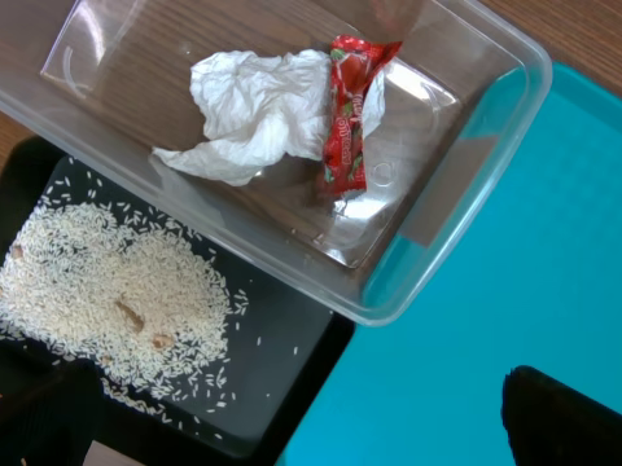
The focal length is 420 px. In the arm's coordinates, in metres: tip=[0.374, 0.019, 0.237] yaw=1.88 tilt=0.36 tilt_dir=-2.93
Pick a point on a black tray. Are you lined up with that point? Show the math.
Black tray: at (287, 319)
Where the gripper would land: (293, 264)
Error right in the image: about -0.003 m
Error up in the image: about -0.060 m
Image right, in the arm's axes = (cos(yaw), sin(yaw)) = (cos(1.88), sin(1.88)) = (-0.304, 0.953)
Image up, in the arm's axes = (-sin(yaw), cos(yaw)) = (-0.953, -0.304)
Move = error right * image right + error up * image up = -0.003 * (-0.304, 0.953) + (-0.060) * (-0.953, -0.304) = (0.058, 0.015) m
New position = tip + move = (0.374, 0.019) + (0.058, 0.015) = (0.432, 0.034) m
Distance to move = sqrt(0.058^2 + 0.015^2) = 0.060 m
Lined up (within 0.02 m)? 0.060 >= 0.02, so no
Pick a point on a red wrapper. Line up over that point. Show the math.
Red wrapper: at (362, 57)
Where the gripper would land: (293, 264)
Error right in the image: about 0.048 m
Error up in the image: about 0.139 m
Image right, in the arm's axes = (cos(yaw), sin(yaw)) = (cos(1.88), sin(1.88)) = (-0.304, 0.953)
Image up, in the arm's axes = (-sin(yaw), cos(yaw)) = (-0.953, -0.304)
Move = error right * image right + error up * image up = 0.048 * (-0.304, 0.953) + 0.139 * (-0.953, -0.304) = (-0.147, 0.003) m
New position = tip + move = (0.374, 0.019) + (-0.147, 0.003) = (0.227, 0.022) m
Distance to move = sqrt((-0.147)^2 + 0.003^2) = 0.147 m
Lined up before the move (within 0.02 m)? 0.147 >= 0.02, so no
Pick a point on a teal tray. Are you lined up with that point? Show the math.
Teal tray: at (569, 291)
Where the gripper would land: (293, 264)
Error right in the image: about 0.229 m
Error up in the image: about -0.035 m
Image right, in the arm's axes = (cos(yaw), sin(yaw)) = (cos(1.88), sin(1.88)) = (-0.304, 0.953)
Image up, in the arm's axes = (-sin(yaw), cos(yaw)) = (-0.953, -0.304)
Move = error right * image right + error up * image up = 0.229 * (-0.304, 0.953) + (-0.035) * (-0.953, -0.304) = (-0.036, 0.229) m
New position = tip + move = (0.374, 0.019) + (-0.036, 0.229) = (0.338, 0.248) m
Distance to move = sqrt((-0.036)^2 + 0.229^2) = 0.232 m
Lined up (within 0.02 m)? 0.232 >= 0.02, so no
